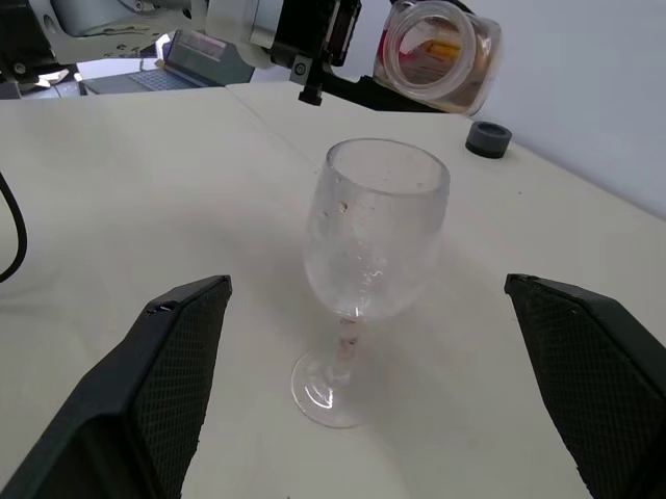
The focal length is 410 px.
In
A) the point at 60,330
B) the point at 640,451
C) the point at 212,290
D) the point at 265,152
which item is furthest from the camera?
the point at 265,152

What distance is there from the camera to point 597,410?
0.228 ft

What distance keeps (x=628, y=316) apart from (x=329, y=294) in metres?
0.150

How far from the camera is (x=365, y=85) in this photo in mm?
227

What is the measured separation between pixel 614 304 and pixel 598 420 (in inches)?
0.83

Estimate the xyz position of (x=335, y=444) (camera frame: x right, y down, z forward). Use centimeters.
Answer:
(0.4, 12.1, 25.1)

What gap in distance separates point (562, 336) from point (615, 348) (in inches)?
0.57

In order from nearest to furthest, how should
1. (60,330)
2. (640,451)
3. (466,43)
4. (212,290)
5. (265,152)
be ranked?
(640,451)
(212,290)
(466,43)
(60,330)
(265,152)

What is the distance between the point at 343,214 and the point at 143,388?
5.25 inches

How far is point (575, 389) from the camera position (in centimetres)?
7.5

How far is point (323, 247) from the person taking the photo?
0.202m

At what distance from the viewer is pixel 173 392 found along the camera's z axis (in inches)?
2.67

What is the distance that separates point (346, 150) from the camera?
200 mm

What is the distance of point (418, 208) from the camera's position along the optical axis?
17.7 centimetres

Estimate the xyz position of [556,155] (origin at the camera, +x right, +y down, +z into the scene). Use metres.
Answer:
(0.362, -0.148, 0.651)

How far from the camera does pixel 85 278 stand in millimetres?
331

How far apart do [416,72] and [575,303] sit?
0.164 meters

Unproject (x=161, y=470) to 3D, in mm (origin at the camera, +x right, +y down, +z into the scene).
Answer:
(-26, 35, 63)

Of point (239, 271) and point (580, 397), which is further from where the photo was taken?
point (239, 271)

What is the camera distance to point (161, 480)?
63mm

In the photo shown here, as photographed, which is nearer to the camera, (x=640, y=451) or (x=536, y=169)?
(x=640, y=451)

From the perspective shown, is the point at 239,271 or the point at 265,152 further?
the point at 265,152

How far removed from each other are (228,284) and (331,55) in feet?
0.577
